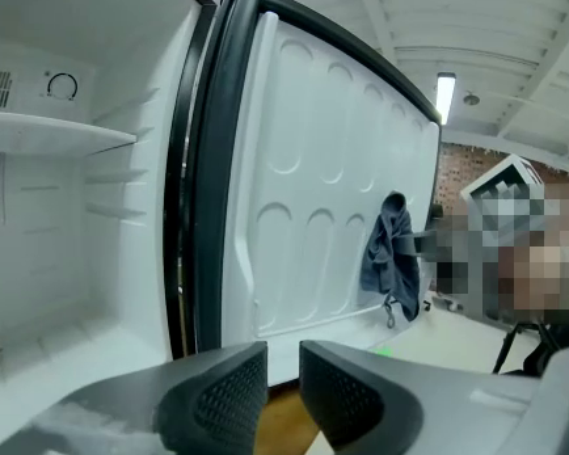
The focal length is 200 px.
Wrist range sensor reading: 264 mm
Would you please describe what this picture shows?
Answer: A gripper is in front of an open, empty-looking fridge with a white interior, while a dark cloth is held against the inside of its door and part of the scene on the right is pixelated.
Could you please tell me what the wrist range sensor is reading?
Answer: The wrist range sensor is reading 264 mm.
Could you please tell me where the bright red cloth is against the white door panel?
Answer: The cloth against the white door panel is actually dark blue-grey rather than bright red, and it is towards the right side of the panel.
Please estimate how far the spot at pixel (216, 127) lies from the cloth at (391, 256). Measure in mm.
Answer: ~260 mm
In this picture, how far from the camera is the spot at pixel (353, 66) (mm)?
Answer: Around 207 mm.
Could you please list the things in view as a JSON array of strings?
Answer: ["open fridge", "fridge door", "fridge shelf", "dark blue-grey cloth", "gripper fingers", "ceiling light", "brick wall", "white ceiling", "pixelated area"]
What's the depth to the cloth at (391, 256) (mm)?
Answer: 255 mm.
